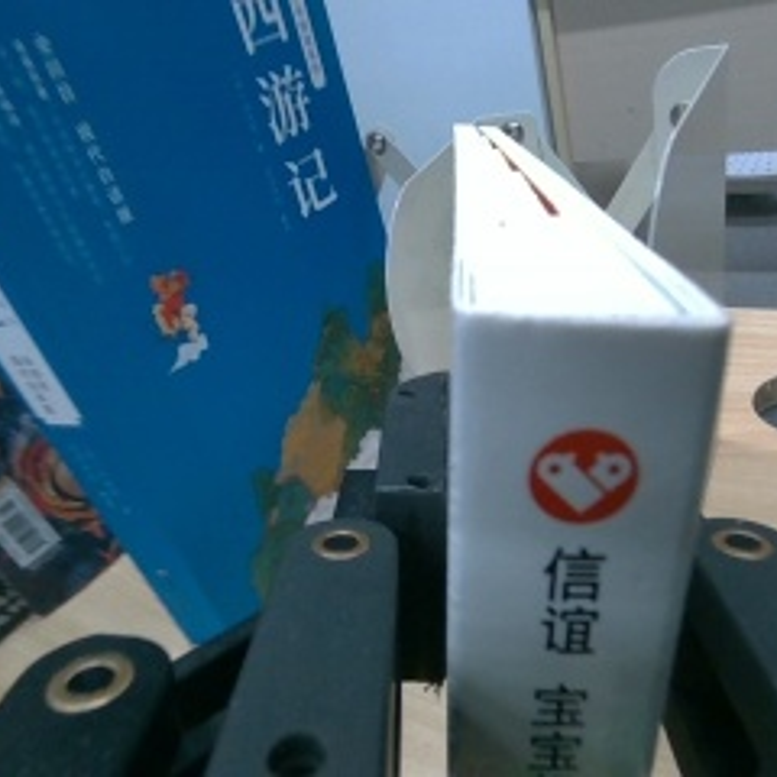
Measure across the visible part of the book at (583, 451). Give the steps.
Actual size ≈ 1.8 cm
Opposite edges: (452, 449), (708, 453)
Size in the image = √((708 - 452)² + (453 - 449)²) = 256 px
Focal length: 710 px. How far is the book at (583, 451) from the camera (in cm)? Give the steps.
Depth = focal length × actual size / size in the image = 710 × 1.8 / 256 = 5.0 cm
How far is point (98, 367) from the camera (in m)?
0.222
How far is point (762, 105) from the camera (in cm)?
128.3
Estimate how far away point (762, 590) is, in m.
0.065
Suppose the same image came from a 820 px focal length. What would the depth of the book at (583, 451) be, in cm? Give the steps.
Depth = focal length × actual size / size in the image = 820 × 1.8 / 256 = 5.8 cm
